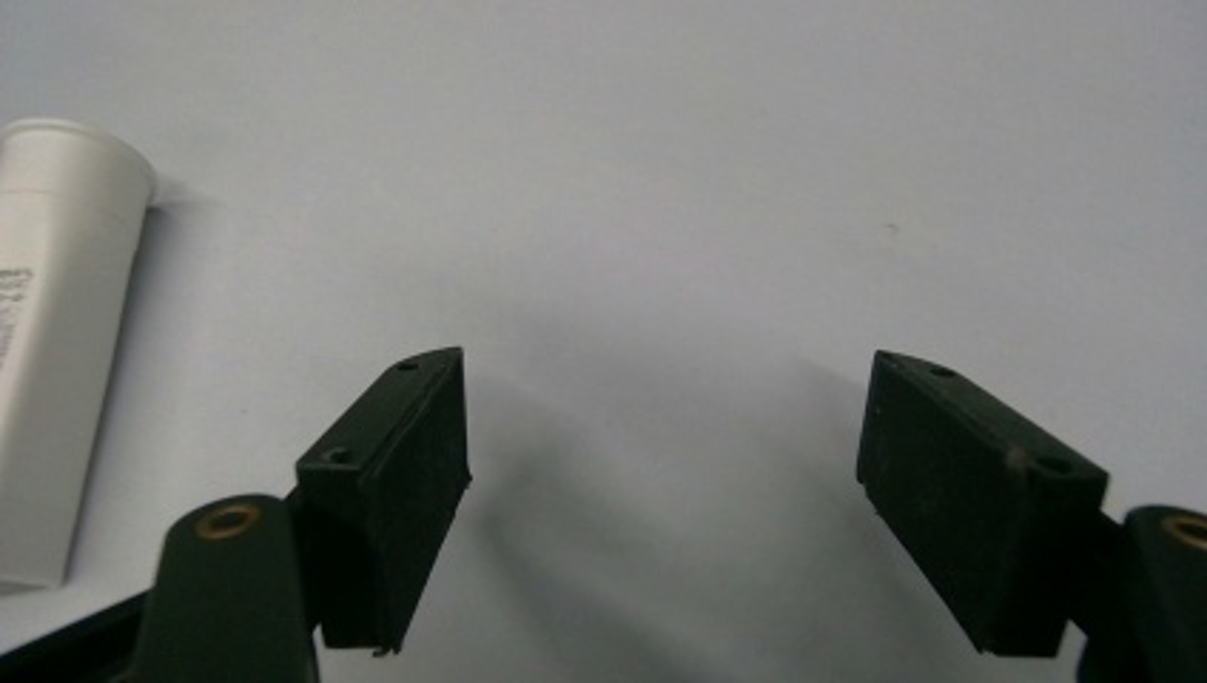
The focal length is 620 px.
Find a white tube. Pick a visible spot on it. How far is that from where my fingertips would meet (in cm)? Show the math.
Where the fingertips would meet: pixel (651, 377), depth ≈ 11.2 cm
White tube: pixel (78, 177), depth ≈ 12.2 cm
Ahead = object depth - fingertip depth = 12.2 - 11.2 = 1.0 cm
Right of the fingertips ≈ -11.3 cm
Down from the fingertips ≈ -3.9 cm
Straight-line distance = sqrt(ahead^2 + right^2 + down^2) = sqrt(1.0^2 + (-11.3)^2 + (-3.9)^2) = 12.0 cm
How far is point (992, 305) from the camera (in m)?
0.129
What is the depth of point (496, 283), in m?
0.134
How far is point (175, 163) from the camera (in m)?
0.155
